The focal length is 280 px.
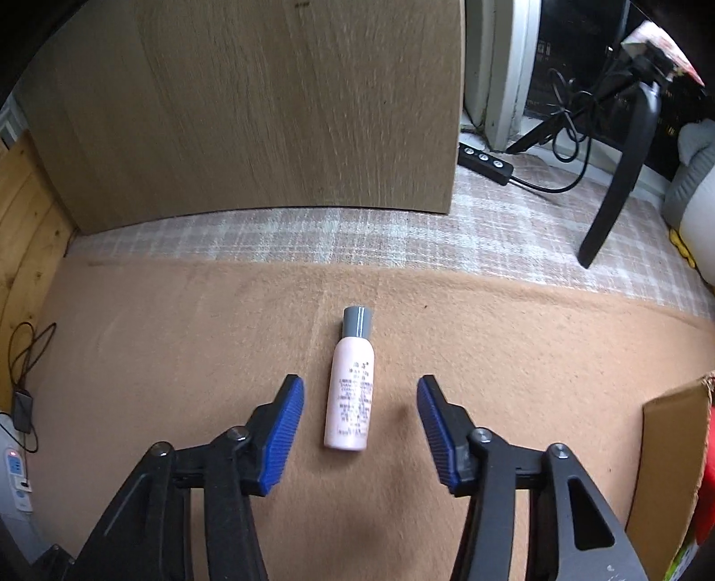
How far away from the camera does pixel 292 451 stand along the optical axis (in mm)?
132

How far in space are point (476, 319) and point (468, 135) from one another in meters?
0.205

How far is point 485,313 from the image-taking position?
150mm

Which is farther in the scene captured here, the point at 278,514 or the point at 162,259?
the point at 162,259

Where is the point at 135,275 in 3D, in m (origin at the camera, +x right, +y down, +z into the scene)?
(-0.226, -0.035, 0.210)

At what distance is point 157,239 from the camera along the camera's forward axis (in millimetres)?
227

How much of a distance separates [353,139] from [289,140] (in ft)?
0.153

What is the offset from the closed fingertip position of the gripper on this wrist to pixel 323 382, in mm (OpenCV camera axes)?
(-21, 3, 17)

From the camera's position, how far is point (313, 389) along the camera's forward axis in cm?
14.5

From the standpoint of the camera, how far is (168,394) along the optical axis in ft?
0.506

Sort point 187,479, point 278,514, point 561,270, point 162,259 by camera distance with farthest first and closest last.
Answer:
point 162,259, point 561,270, point 278,514, point 187,479

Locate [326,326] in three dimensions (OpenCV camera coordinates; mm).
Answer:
(-19, 10, 160)

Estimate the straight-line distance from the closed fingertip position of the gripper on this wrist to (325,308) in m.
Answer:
0.056

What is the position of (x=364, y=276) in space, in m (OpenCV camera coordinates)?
(0.003, -0.020, 0.169)

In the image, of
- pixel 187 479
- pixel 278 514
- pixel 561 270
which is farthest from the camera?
pixel 561 270

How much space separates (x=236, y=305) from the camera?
6.89 inches

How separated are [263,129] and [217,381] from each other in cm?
17.5

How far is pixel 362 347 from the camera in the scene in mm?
136

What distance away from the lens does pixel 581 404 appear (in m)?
0.117

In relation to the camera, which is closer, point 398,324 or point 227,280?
point 398,324

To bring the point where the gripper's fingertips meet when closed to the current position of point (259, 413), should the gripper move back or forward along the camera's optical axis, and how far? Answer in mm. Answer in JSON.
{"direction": "back", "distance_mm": 39}

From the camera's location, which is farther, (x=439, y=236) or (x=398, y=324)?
(x=439, y=236)

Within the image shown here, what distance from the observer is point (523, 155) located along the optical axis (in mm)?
204

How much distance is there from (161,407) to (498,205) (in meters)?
0.295

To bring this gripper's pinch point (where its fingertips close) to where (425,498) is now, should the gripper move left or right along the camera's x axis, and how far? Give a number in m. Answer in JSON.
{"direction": "right", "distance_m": 0.032}

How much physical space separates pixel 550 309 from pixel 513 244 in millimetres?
54

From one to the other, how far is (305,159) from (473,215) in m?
0.129
